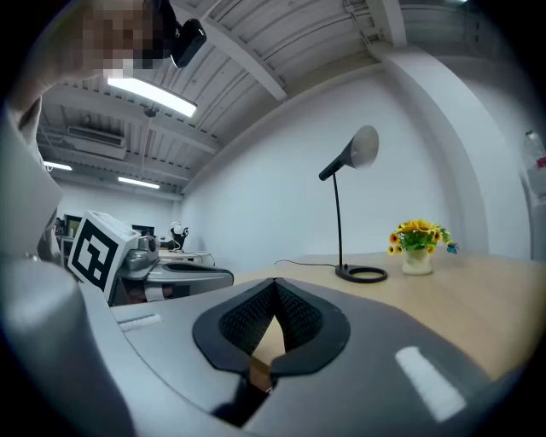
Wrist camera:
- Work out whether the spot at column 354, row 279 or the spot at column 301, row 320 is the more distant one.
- The spot at column 354, row 279
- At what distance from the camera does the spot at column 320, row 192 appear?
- 110.7 centimeters
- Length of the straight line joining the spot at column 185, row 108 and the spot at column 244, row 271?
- 225.0 centimeters
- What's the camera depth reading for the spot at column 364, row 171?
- 87.3 centimeters
